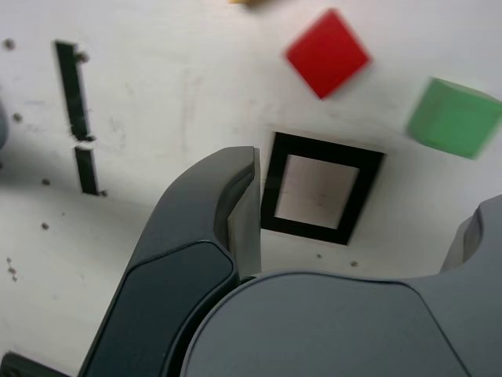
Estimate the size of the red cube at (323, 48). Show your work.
Physical size ~ 3.9 cm
Opposite edges: (308, 30), (348, 78)
Apparent size = sqrt((348 - 308)**2 + (78 - 30)**2) = 62 px
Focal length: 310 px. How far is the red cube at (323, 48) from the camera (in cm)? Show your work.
Distance = focal length * physical size / apparent size = 310 * 3.9 / 62 = 19.5 cm
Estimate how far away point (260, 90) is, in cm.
24.4
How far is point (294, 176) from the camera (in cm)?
28.1
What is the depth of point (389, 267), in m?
0.322
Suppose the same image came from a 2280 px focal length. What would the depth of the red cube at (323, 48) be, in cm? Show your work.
Distance = focal length * physical size / apparent size = 2280 * 3.9 / 62 = 143.4 cm
